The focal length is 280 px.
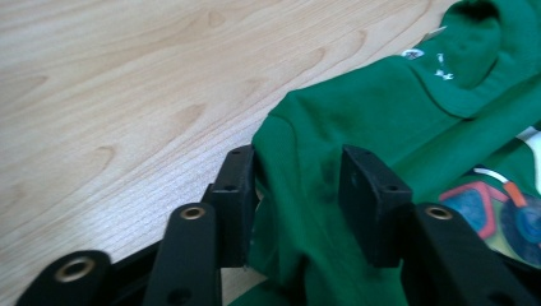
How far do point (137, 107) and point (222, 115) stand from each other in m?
0.05

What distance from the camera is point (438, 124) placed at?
13.7 centimetres

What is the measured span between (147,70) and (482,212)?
180mm

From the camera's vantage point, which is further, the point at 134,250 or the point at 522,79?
the point at 522,79

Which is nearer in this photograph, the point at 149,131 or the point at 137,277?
the point at 137,277

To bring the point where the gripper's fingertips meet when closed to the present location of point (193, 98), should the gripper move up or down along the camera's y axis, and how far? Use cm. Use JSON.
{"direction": "up", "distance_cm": 3.7}

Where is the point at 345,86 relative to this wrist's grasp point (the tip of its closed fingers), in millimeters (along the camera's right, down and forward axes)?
(28, -41, 29)

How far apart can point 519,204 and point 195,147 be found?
14.6 centimetres

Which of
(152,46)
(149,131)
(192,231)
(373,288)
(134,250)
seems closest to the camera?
(192,231)

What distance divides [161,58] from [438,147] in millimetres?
158

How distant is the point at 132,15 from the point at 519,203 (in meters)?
0.23

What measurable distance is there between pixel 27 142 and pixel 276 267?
5.45 inches

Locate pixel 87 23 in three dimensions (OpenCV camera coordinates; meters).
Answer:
(-0.116, -0.082, 0.174)

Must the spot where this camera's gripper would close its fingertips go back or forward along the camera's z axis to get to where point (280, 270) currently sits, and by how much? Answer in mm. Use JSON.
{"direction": "back", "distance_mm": 19}

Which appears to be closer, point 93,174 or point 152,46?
point 93,174

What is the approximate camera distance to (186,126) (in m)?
0.15

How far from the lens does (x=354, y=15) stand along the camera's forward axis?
187 mm

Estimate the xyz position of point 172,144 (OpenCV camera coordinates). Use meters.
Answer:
(-0.050, -0.004, 0.141)

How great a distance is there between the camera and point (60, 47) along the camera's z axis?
16.4 centimetres

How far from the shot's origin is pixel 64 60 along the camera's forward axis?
0.16 m

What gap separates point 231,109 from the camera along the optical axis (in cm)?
15.1

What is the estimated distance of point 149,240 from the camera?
0.12 m

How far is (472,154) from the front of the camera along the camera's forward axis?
4.85 inches

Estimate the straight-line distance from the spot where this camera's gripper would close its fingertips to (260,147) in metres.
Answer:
0.02

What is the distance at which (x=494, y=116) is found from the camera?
0.458 ft

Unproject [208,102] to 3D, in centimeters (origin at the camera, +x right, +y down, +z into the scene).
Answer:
(-3.4, -2.8, 15.3)

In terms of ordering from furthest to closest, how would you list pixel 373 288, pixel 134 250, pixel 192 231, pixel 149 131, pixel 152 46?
pixel 152 46 → pixel 149 131 → pixel 134 250 → pixel 373 288 → pixel 192 231
